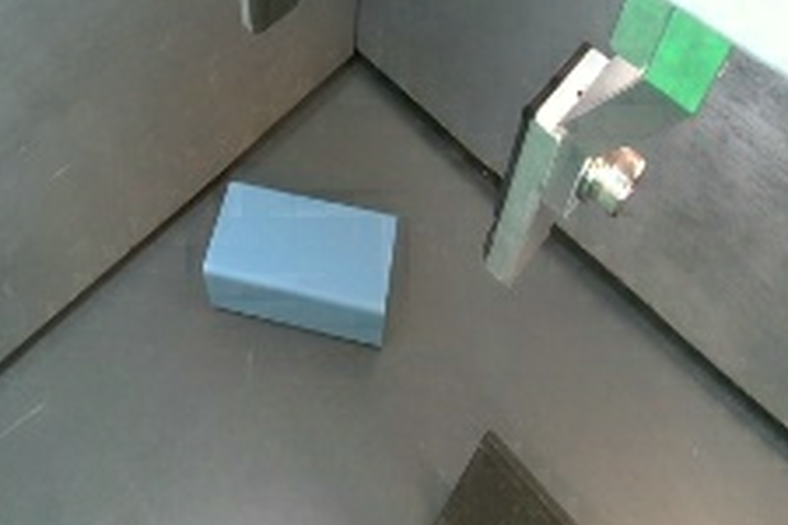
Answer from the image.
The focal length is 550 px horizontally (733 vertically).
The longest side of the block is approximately 9.9 centimeters.
